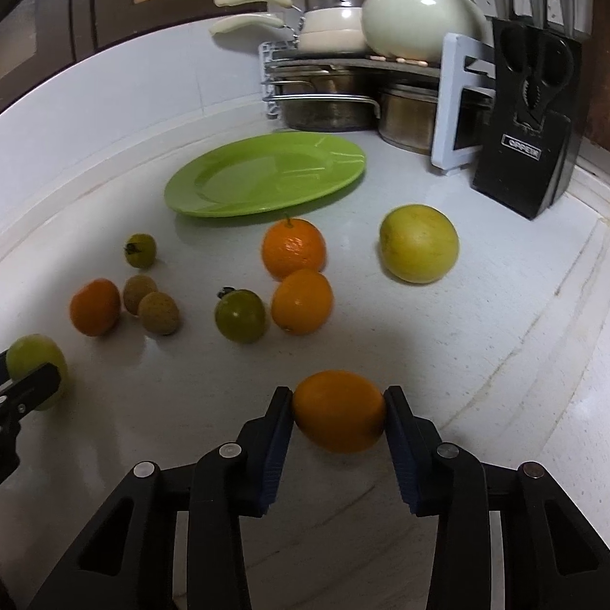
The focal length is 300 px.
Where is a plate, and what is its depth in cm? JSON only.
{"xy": [270, 171], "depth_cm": 29.8}
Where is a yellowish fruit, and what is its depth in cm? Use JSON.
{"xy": [157, 309], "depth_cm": 15.1}
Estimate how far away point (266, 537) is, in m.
0.096
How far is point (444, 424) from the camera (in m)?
0.129
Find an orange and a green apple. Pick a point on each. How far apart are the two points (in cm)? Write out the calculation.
Orange: pixel (337, 408), depth ≈ 10.1 cm
Green apple: pixel (418, 239), depth ≈ 15.7 cm
Gap in the image plane ≈ 8.6 cm
Depth gap = 15.7 - 10.1 = 5.6 cm
Total distance = √(gap in the image plane² + depth gap²) = √(8.6² + 5.6²) = 10.3 cm
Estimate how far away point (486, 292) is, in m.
0.184
